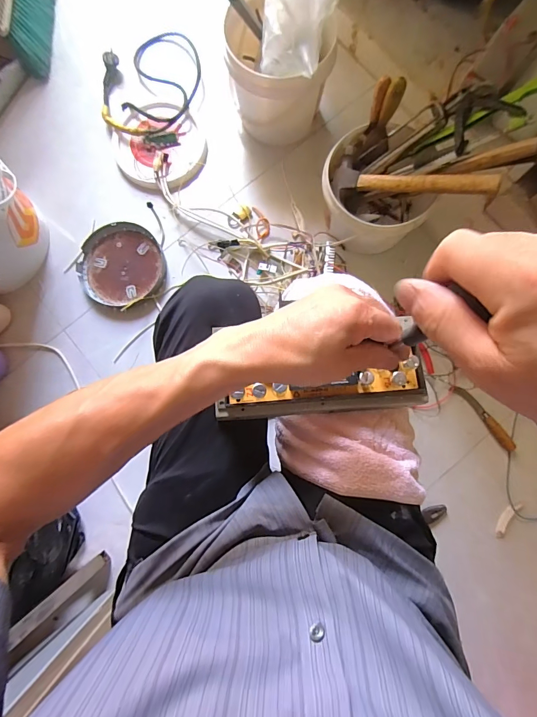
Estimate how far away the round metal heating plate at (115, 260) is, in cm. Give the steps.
Opposite edges: (76, 265), (166, 265)
Real size across the line of sight ≈ 21.9 cm
Apparent size = 166 - 76 = 90 px
Focal length ≈ 370 px
Distance from the camera = focal length × real size / apparent size = 370 × 21.9 / 90 = 90.0 cm
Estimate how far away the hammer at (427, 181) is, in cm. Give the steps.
Opposite edges: (332, 180), (503, 177)
Real size across the line of sight ≈ 32.1 cm
Apparent size = √((503 - 332)² + (180 - 177)²) = 171 px
Distance from the camera = focal length × real size / apparent size = 370 × 32.1 / 171 = 69.5 cm
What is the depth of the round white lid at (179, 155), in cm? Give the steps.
Opposite edges: (111, 147), (207, 147)
Real size across the line of sight ≈ 23.6 cm
Apparent size = 207 - 111 = 96 px
Distance from the camera = focal length × real size / apparent size = 370 × 23.6 / 96 = 91.0 cm
